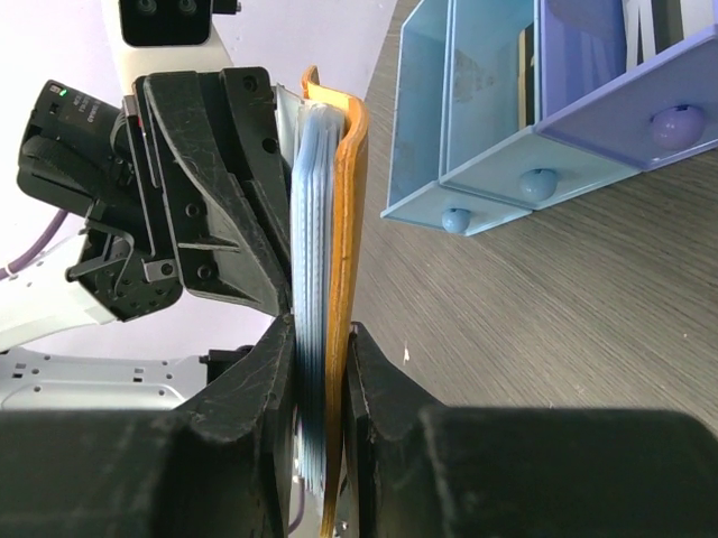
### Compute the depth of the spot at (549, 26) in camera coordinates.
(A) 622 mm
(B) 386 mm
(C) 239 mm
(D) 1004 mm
(C) 239 mm

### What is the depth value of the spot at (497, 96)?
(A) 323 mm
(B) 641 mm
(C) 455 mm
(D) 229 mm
(A) 323 mm

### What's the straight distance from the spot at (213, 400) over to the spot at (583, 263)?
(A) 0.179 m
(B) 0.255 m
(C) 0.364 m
(B) 0.255 m

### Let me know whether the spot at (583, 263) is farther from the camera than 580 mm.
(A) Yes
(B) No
(B) No

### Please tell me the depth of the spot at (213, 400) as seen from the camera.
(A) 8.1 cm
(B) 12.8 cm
(A) 8.1 cm

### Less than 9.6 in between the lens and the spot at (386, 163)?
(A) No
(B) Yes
(A) No

